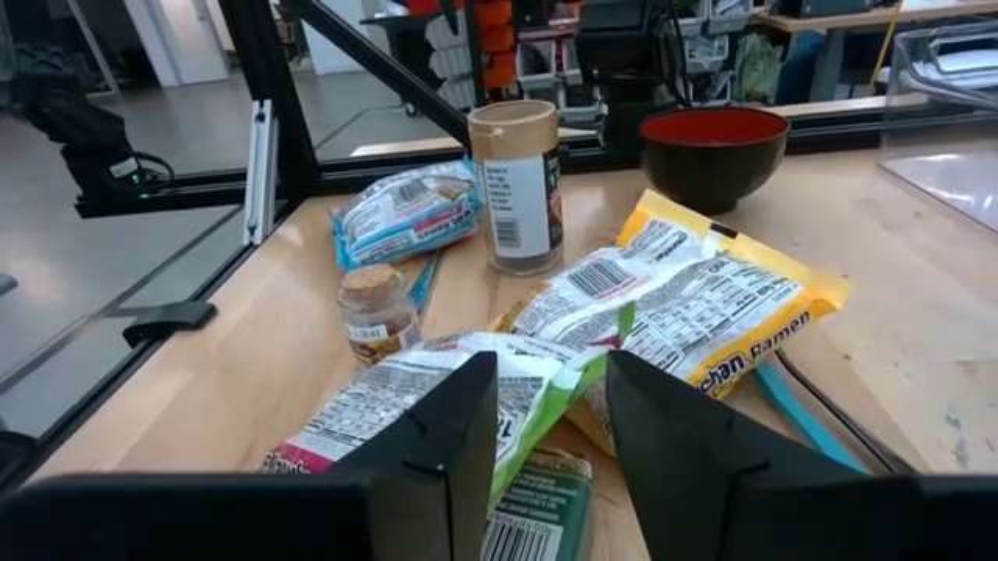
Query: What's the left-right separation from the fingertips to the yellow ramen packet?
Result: 9.4 cm to the right
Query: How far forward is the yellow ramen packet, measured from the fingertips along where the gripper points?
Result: 12.2 cm
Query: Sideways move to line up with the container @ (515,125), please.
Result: 0.3 cm to the left
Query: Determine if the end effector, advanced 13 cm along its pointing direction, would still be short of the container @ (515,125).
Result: yes
